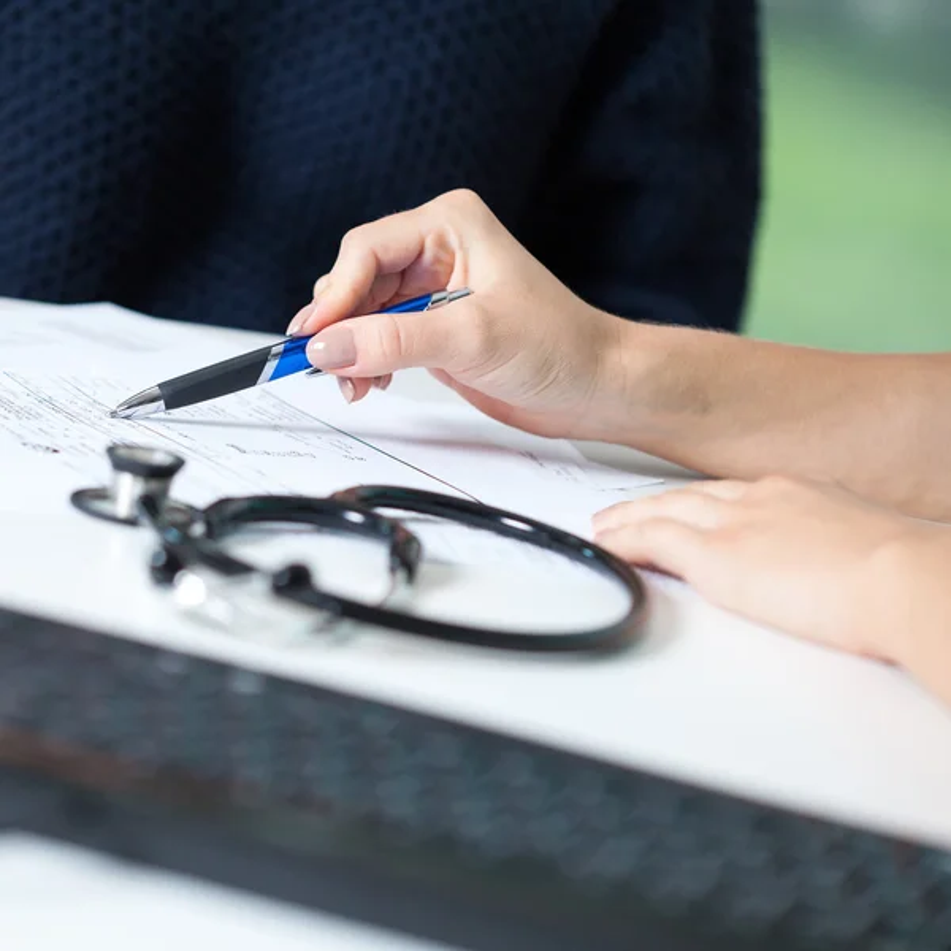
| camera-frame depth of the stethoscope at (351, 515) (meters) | 0.646 |
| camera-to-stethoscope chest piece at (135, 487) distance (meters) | 0.618 |
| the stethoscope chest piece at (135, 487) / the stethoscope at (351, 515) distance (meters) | 0.076 |
